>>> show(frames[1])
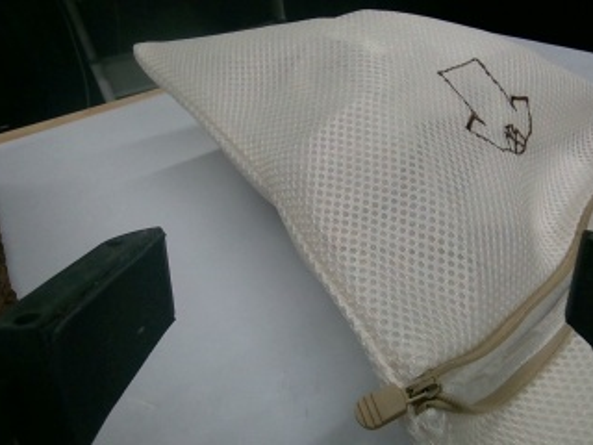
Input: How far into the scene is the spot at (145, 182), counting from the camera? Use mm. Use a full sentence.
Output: The distance between the camera and the spot at (145, 182) comes out to 317 mm.
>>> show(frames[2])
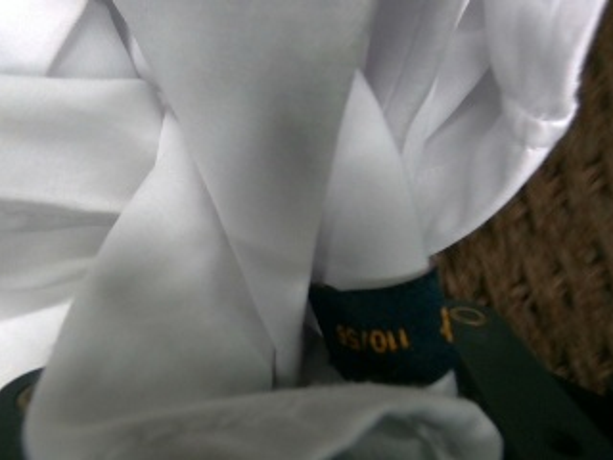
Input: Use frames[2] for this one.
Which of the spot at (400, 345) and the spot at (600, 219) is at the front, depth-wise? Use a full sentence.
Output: Measured from the camera, the closer of the spot at (400, 345) and the spot at (600, 219) is the spot at (400, 345).
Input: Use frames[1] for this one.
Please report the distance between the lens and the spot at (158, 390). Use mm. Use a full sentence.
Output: The spot at (158, 390) appears at a camera distance of 184 mm.
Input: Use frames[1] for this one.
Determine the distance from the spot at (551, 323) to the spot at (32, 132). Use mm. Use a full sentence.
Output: The segment joining the spot at (551, 323) and the spot at (32, 132) has a length of 468 mm.
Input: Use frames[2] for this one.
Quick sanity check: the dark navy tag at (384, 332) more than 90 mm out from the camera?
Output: no
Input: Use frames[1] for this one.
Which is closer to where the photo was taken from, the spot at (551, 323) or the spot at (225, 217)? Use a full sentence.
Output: Depth-wise, of the spot at (551, 323) and the spot at (225, 217), the nearer is the spot at (551, 323).
